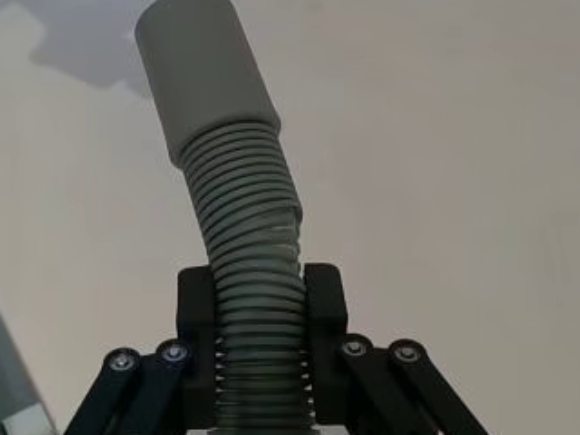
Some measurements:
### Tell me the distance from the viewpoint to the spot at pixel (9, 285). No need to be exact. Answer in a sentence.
Its depth is about 29cm.

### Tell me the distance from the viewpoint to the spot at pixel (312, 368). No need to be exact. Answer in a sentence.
Its depth is about 15cm.

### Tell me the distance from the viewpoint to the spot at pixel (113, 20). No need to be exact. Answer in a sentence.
Its depth is about 44cm.

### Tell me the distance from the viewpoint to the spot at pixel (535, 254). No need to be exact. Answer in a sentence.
Its depth is about 31cm.

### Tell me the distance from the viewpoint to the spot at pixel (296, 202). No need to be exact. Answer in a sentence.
Its depth is about 17cm.

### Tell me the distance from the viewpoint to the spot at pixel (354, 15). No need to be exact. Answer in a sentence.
Its depth is about 46cm.

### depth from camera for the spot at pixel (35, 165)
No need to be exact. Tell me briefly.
34cm from the camera.

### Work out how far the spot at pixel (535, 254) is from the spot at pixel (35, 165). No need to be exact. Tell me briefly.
Around 23cm, point to point.

